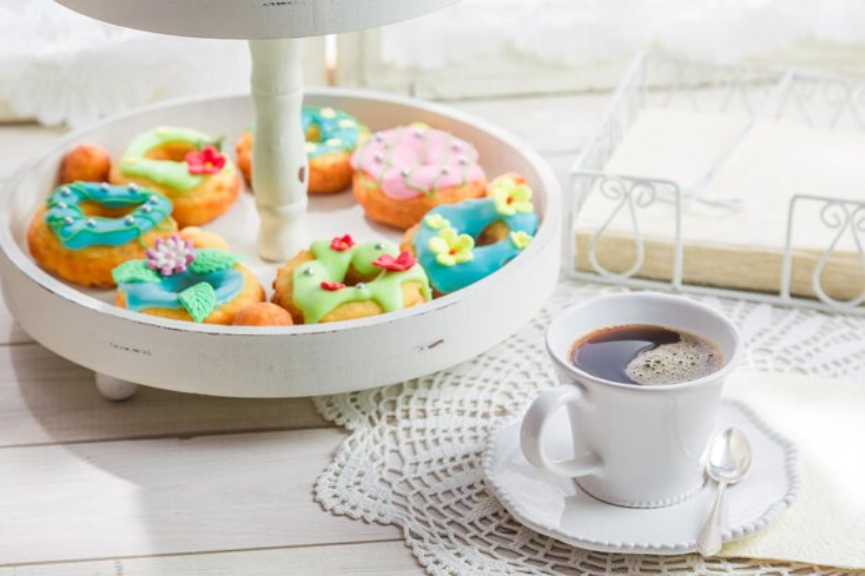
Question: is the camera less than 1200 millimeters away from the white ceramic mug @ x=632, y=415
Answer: Yes.

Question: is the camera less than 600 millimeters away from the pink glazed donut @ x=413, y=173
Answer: No.

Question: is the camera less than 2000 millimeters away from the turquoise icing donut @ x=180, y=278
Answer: Yes.

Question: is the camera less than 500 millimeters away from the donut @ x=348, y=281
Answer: No.

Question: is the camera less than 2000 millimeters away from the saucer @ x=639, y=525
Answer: Yes.

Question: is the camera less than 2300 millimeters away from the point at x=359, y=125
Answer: Yes.

